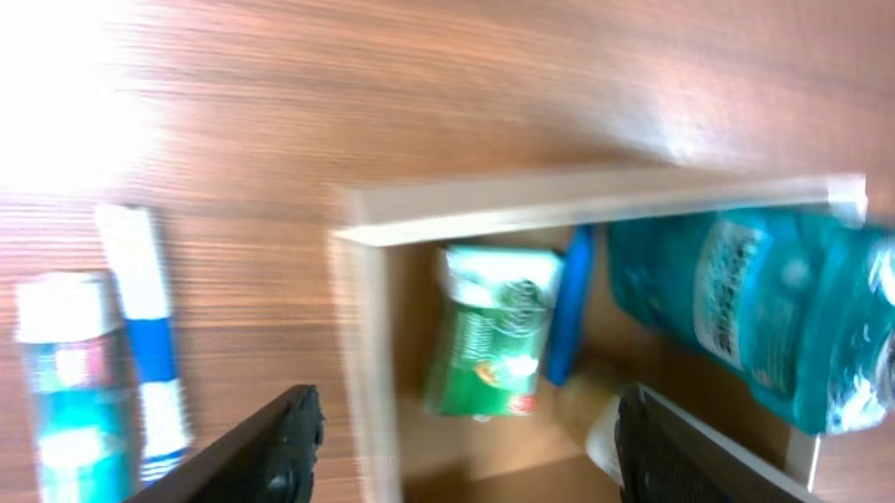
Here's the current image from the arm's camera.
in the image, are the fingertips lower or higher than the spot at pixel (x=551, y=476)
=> Higher.
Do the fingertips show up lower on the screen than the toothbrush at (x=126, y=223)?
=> Yes.
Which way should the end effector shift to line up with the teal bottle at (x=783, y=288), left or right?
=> Right.
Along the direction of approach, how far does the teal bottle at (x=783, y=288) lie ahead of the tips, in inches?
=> 2.6 in.
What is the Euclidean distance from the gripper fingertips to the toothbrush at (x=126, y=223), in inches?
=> 7.2 in.
